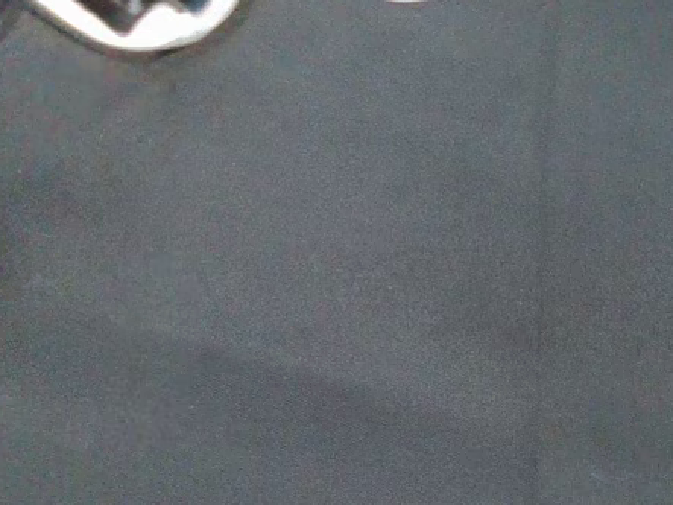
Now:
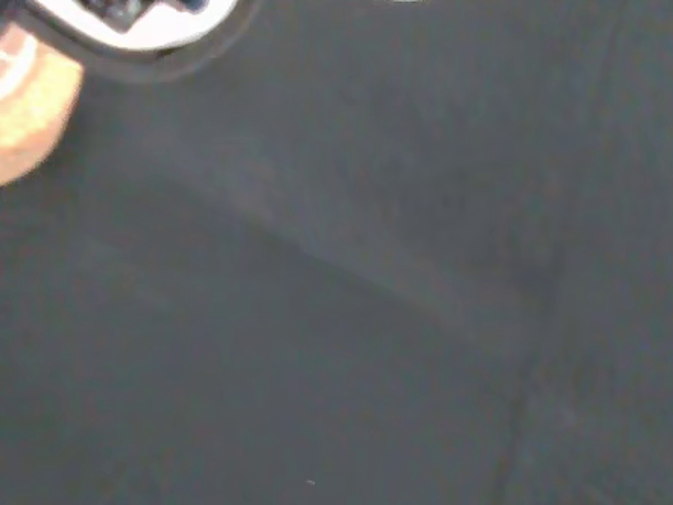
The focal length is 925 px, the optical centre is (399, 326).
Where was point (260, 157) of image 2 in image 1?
[176, 275]
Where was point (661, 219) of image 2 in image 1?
[649, 248]
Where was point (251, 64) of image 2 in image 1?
[154, 191]
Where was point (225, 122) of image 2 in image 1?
[133, 250]
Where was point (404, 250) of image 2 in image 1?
[356, 335]
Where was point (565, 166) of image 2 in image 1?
[523, 218]
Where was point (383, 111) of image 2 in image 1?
[306, 206]
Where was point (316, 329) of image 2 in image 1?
[267, 436]
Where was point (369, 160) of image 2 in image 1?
[299, 255]
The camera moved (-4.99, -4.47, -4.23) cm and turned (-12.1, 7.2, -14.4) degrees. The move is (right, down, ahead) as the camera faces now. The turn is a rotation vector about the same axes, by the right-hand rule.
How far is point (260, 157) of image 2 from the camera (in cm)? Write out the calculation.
Match in image 1: (176, 275)
Lens distortion: small
With the camera's turn undone = (176, 275) rotated by (12.1, -7.2, 14.4) degrees = (84, -5)
Parallax in x = 84 - 260 = -176 px
Pixels from centre = 84 - 399 = -315 px
Depth = (focal length · move right - pixels from centre · move ahead) / parallax = (925 · (-4.99) - (-315) · (-4.23)) / (-176) = (-4615.75 - 1332.45) / (-176) = -5948.2 / (-176) = 33.8 cm
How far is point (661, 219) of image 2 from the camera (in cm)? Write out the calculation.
Match in image 1: (649, 248)
Lens distortion: small
With the camera's turn undone = (649, 248) rotated by (12.1, -7.2, 14.4) degrees = (571, 103)
Parallax in y = 103 - 219 = -116 px
Pixels from centre = 103 - 326 = -223 px
Depth = (focal length · move down - pixels from centre · move ahead) / parallax = (925 · (-4.47) - (-223) · (-4.23)) / (-116) = (-4134.75 - 943.29) / (-116) = -5078.04 / (-116) = 43.8 cm
